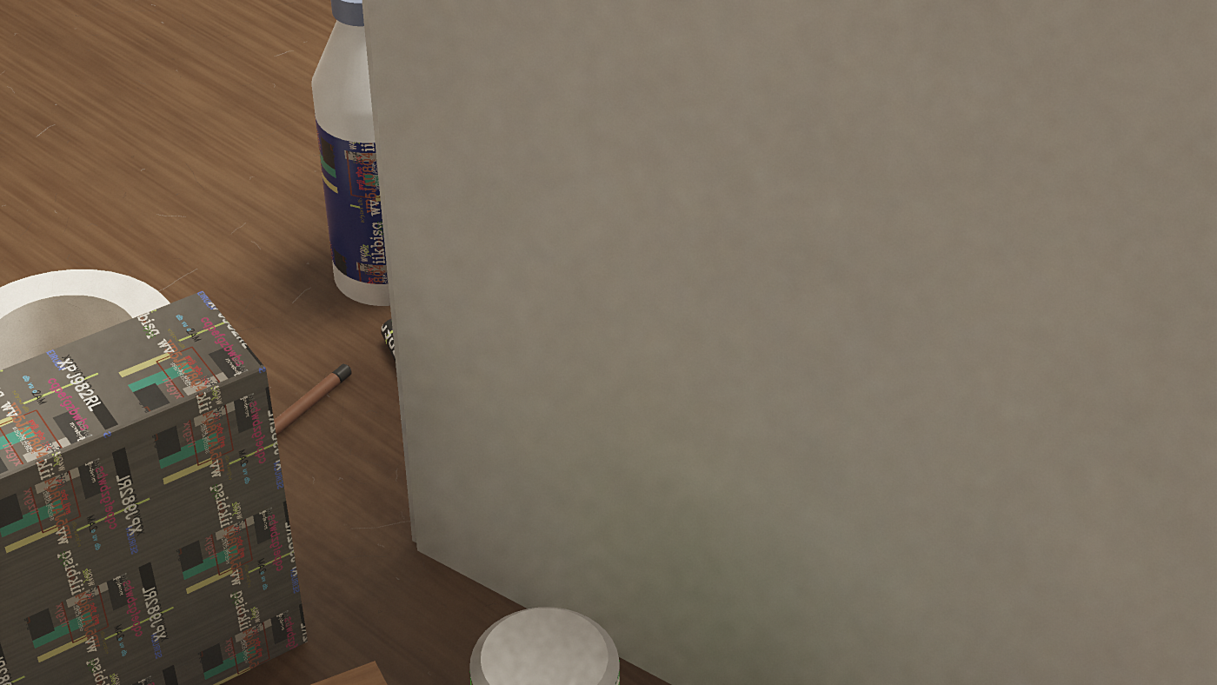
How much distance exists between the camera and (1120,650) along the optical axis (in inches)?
26.87

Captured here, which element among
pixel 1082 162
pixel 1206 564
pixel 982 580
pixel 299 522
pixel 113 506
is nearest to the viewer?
pixel 1082 162

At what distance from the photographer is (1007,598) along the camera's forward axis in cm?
70.1

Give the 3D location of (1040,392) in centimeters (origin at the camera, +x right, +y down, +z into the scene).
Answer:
(14.0, 1.6, 63.7)

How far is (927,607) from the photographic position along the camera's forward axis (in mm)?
729

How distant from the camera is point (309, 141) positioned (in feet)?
3.789

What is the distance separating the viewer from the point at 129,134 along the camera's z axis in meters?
1.160

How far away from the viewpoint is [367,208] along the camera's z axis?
1.000m

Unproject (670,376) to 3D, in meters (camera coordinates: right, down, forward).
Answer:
(0.023, 0.013, 0.738)

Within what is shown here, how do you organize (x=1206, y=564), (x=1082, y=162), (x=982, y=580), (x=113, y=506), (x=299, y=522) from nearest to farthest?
(x=1082, y=162) < (x=1206, y=564) < (x=982, y=580) < (x=113, y=506) < (x=299, y=522)

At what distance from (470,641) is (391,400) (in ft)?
0.534

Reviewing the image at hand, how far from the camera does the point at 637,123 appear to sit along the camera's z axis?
673mm

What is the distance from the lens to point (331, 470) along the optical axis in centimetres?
95.2

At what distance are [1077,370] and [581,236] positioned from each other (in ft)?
0.634

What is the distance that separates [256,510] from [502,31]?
23.9 cm

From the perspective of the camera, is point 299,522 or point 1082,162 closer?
point 1082,162

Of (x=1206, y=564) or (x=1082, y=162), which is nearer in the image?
(x=1082, y=162)

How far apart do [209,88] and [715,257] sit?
59.3cm

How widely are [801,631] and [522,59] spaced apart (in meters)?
0.256

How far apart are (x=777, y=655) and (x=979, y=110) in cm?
29.1

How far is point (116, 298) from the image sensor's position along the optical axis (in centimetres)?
97.3

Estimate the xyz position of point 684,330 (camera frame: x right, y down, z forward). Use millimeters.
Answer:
(28, -4, 719)

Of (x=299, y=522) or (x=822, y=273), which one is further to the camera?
(x=299, y=522)
